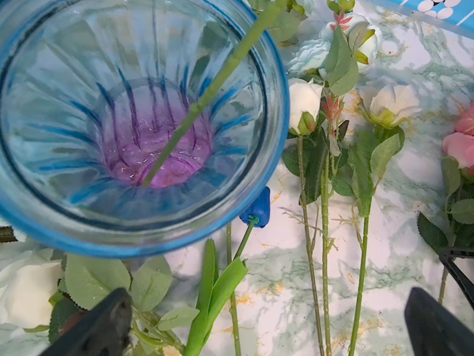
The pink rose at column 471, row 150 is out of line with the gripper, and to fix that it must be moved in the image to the left.
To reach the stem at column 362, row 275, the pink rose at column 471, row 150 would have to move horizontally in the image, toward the left.
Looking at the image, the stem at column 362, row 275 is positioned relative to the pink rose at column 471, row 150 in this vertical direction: down.
